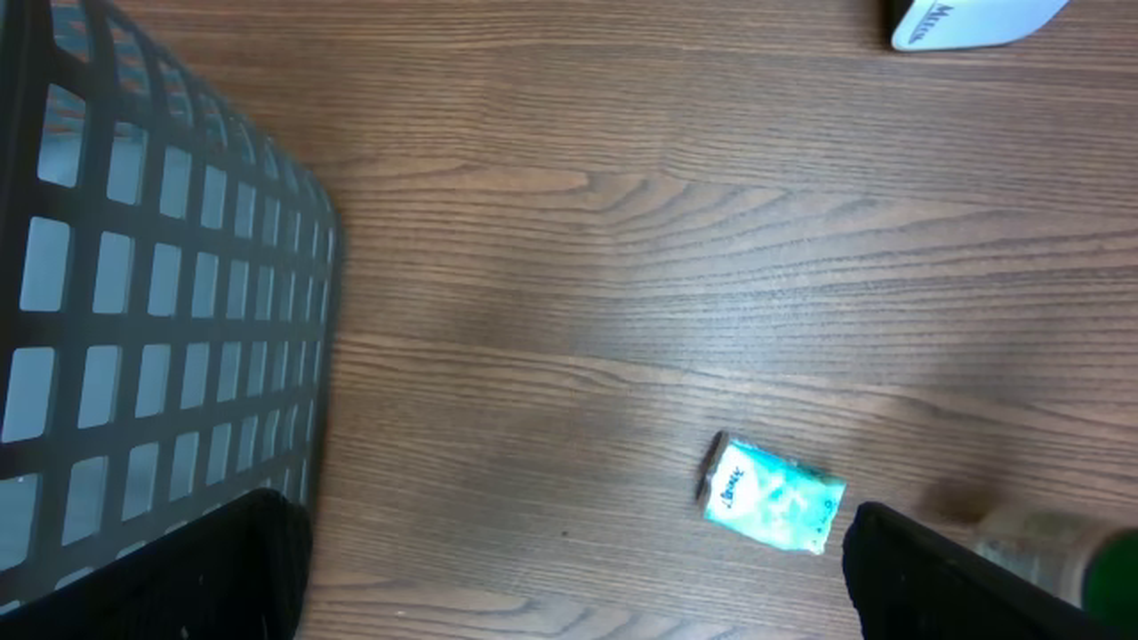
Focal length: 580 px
Rotate this image 180 degrees: would the teal packet at (772,498) then appear lower than the green lid at (1108,610)?
yes

Nudging the teal packet at (772,498) so it sits further from the image's vertical centre line means moving it which way, left or right?
right

Which half of a non-mirrored copy of this photo contains the teal packet at (772,498), right or left?
right

